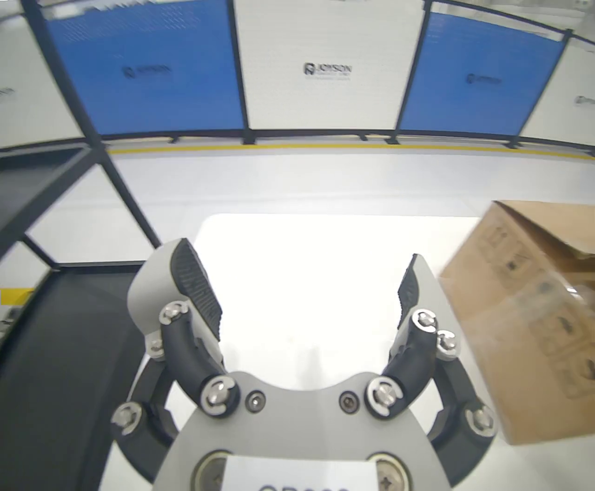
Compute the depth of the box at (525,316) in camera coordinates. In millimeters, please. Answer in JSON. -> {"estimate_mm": 208}
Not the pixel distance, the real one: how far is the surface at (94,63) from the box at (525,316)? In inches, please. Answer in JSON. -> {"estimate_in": 111.4}
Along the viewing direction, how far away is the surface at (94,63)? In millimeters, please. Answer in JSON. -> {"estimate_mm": 1610}
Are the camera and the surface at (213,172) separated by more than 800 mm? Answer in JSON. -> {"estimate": true}
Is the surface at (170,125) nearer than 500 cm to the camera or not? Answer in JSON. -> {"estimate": true}
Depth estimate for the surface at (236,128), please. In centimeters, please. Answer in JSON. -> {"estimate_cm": 211.7}
